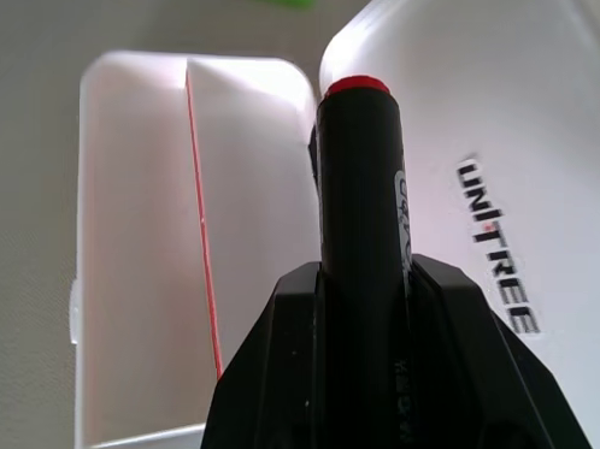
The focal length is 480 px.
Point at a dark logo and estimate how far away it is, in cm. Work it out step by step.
Location: (486, 214)
Edge pixels: (467, 160), (522, 332)
Apparent size = sqrt((522 - 467)^2 + (332 - 160)^2) = 181 px
Actual size ≈ 5.5 cm
Distance from the camera = focal length * actual size / apparent size = 480 * 5.5 / 181 = 14.6 cm
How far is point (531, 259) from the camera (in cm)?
13.2
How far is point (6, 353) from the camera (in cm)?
15.7
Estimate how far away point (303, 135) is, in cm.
20.8
